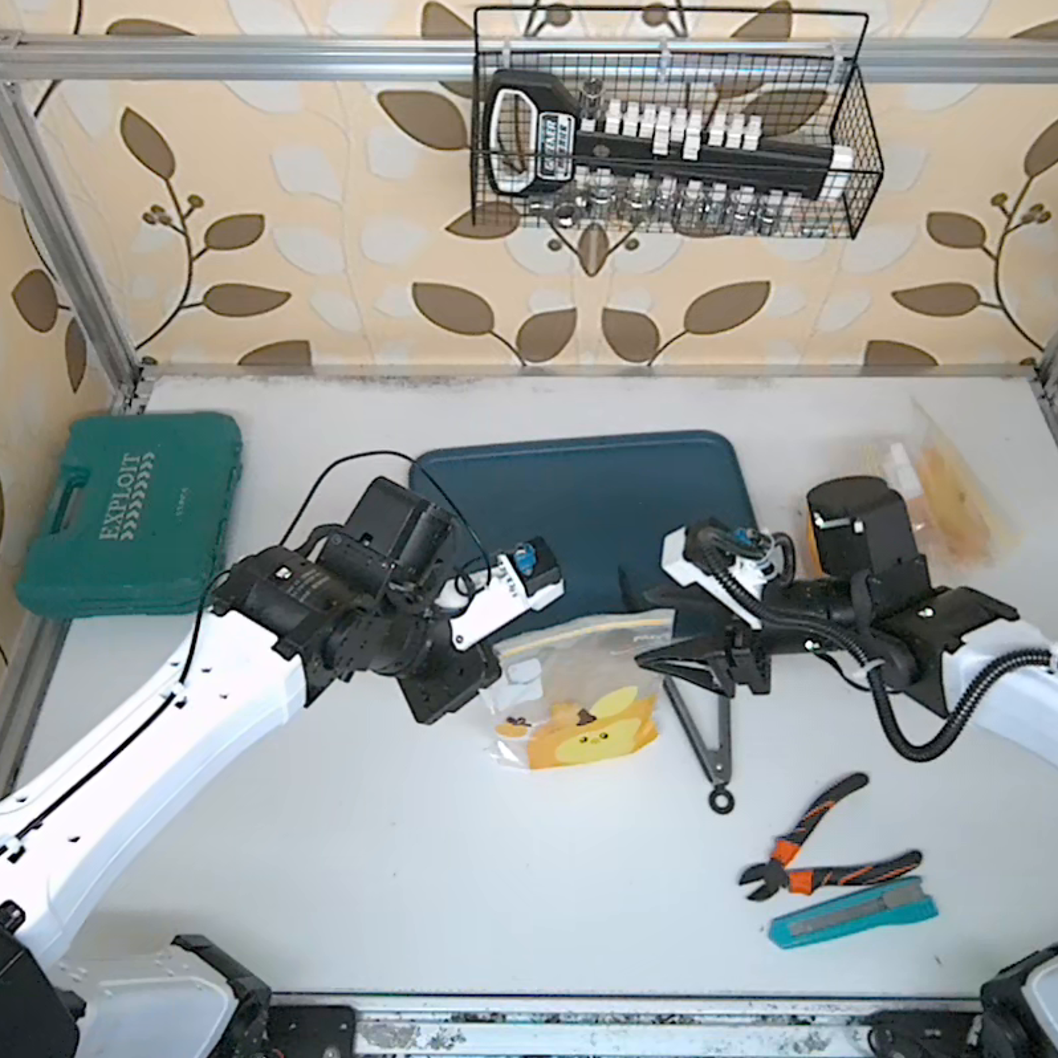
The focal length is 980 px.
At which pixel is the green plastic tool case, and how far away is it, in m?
(135, 528), 1.022 m
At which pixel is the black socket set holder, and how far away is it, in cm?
(538, 137), 86.0 cm
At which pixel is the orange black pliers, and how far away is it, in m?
(782, 874), 0.837 m
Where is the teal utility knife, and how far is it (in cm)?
(910, 903), 81.4 cm
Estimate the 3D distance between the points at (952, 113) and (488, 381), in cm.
59.4
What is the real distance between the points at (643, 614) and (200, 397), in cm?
70.5
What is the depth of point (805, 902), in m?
0.832
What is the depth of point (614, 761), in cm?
90.5
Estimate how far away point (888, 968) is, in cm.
80.7
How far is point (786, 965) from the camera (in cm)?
80.3
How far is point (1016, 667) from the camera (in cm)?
57.0
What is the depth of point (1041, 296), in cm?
117.6
